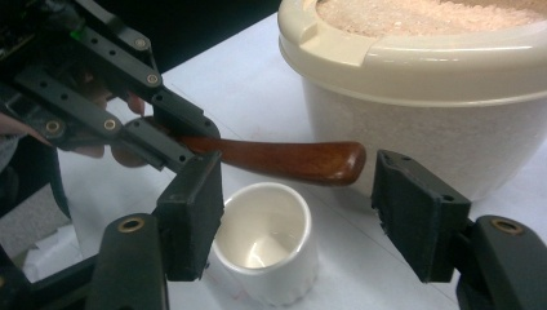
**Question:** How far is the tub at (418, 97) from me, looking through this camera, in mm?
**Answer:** I'd estimate 126 millimetres.

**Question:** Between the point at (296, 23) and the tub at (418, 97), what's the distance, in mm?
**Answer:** 84 millimetres or so.

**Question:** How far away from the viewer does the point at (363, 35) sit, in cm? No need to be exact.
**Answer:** Approximately 15 centimetres.

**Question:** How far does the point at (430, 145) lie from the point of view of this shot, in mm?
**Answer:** I'd say 157 millimetres.

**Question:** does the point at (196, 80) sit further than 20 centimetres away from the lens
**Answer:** yes

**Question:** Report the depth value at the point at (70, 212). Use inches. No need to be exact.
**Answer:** Somewhere near 12 inches.

